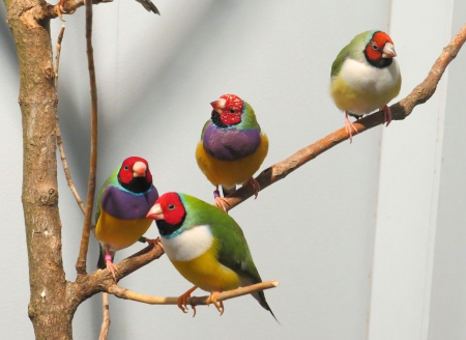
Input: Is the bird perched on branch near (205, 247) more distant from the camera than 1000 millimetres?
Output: No.
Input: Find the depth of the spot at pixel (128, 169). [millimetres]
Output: 666 millimetres.
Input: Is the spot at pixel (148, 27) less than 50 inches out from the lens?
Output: Yes.
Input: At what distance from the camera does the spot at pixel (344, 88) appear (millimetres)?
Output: 789 millimetres.
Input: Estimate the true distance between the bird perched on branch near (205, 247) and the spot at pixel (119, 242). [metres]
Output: 0.109 metres.
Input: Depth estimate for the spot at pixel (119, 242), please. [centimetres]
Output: 71.0 centimetres.
